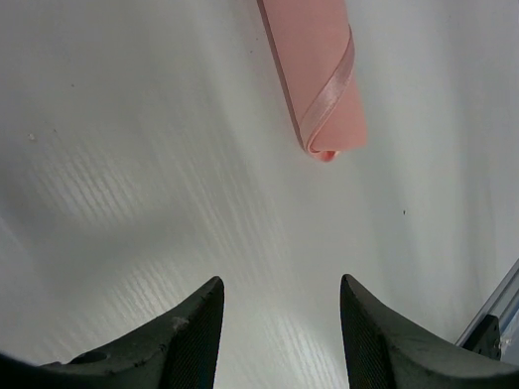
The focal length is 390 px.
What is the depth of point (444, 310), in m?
0.374
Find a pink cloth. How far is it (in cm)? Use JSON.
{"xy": [311, 33], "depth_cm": 18.2}
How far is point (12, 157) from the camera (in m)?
0.136
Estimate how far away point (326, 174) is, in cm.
24.2
